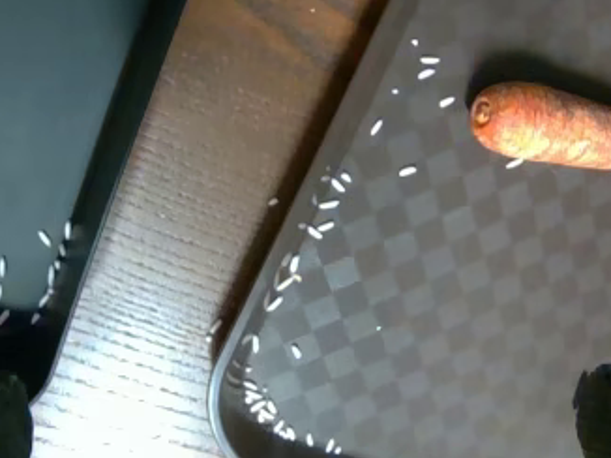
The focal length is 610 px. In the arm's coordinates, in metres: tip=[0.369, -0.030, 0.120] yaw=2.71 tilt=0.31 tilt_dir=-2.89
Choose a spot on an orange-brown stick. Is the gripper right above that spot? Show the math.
Orange-brown stick: at (533, 121)
Spot straight below the gripper: (209, 188)
Offset right in the image ~ 0.105 m
Offset up in the image ~ 0.025 m
Image right, in the arm's axes = (cos(yaw), sin(yaw)) = (cos(2.71), sin(2.71)) = (-0.908, 0.418)
Image up, in the arm's axes = (-sin(yaw), cos(yaw)) = (-0.418, -0.908)
Move = offset right * image right + offset up * image up = 0.105 * (-0.908, 0.418) + 0.025 * (-0.418, -0.908) = (-0.106, 0.021) m
New position = tip + move = (0.369, -0.030) + (-0.106, 0.021) = (0.263, -0.009) m
Length of the move = sqrt((-0.106)**2 + 0.021**2) = 0.108 m
Lined up (within 0.02 m)? 0.108 >= 0.02, so no
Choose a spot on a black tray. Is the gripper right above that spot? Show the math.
Black tray: at (495, 276)
Spot straight below the gripper: (209, 188)
Offset right in the image ~ 0.115 m
Offset up in the image ~ -0.043 m
Image right, in the arm's axes = (cos(yaw), sin(yaw)) = (cos(2.71), sin(2.71)) = (-0.908, 0.418)
Image up, in the arm's axes = (-sin(yaw), cos(yaw)) = (-0.418, -0.908)
Move = offset right * image right + offset up * image up = 0.115 * (-0.908, 0.418) + (-0.043) * (-0.418, -0.908) = (-0.086, 0.087) m
New position = tip + move = (0.369, -0.030) + (-0.086, 0.087) = (0.283, 0.057) m
Length of the move = sqrt((-0.086)**2 + 0.087**2) = 0.122 m
Lined up (within 0.02 m)? 0.122 >= 0.02, so no
